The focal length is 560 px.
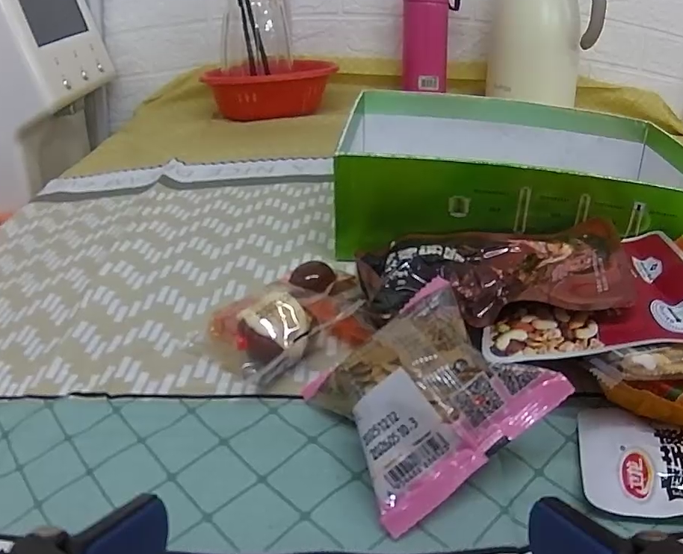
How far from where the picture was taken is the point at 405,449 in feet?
0.60

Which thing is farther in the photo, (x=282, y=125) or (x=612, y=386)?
(x=282, y=125)

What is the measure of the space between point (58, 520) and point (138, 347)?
0.360 feet

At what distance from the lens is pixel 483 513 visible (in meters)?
0.18

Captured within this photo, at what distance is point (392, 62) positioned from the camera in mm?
800

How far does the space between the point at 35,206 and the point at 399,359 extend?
422 mm

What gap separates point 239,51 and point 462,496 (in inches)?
25.66

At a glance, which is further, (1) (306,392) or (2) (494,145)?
(2) (494,145)

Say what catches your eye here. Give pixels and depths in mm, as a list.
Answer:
- cream thermos (539, 30): 669 mm
- table (38, 437): 216 mm
- red nut packet (621, 318): 222 mm
- open green box (546, 198): 310 mm
- pink flask (427, 30): 715 mm
- red basket (270, 86): 654 mm

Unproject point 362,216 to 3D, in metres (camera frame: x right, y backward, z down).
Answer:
(0.013, -0.335, -0.037)

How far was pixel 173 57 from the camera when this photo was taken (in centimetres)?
80.1

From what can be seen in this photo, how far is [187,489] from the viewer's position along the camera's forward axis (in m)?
0.20

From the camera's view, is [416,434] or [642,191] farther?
[642,191]

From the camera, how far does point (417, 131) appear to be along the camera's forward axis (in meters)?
0.51

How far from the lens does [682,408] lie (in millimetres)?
198

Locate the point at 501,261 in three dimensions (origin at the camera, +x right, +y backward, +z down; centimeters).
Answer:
(8.2, -28.1, -0.9)

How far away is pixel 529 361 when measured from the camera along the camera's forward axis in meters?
0.21

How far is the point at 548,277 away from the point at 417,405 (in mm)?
106
